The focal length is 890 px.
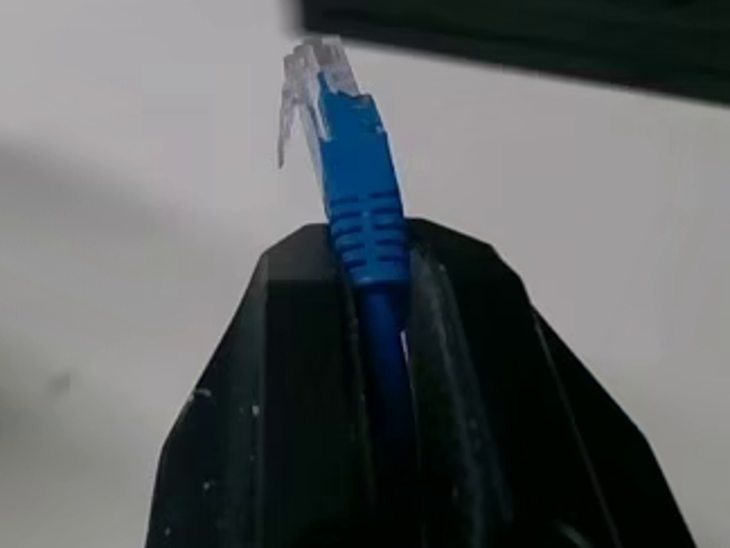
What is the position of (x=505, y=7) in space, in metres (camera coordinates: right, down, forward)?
(0.035, -0.066, 0.219)

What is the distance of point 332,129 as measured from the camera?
9.5 centimetres

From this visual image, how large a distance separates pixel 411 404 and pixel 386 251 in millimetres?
15

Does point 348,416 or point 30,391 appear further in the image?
point 30,391

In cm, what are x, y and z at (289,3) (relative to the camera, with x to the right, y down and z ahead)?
(-2.0, -7.3, 23.5)

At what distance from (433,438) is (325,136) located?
0.119ft

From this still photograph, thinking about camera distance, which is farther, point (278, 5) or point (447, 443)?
point (278, 5)

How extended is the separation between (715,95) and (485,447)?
18.4 cm

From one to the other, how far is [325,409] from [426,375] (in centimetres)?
1.4

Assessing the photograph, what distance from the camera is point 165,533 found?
0.213 feet

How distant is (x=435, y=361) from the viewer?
0.07m

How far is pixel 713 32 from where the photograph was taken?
0.684 ft

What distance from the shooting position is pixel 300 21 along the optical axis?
0.784 feet

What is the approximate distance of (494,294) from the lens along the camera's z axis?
0.08 metres

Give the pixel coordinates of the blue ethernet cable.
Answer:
(359, 201)

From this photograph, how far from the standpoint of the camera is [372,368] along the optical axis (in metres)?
0.08

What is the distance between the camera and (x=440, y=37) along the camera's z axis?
23.3 centimetres
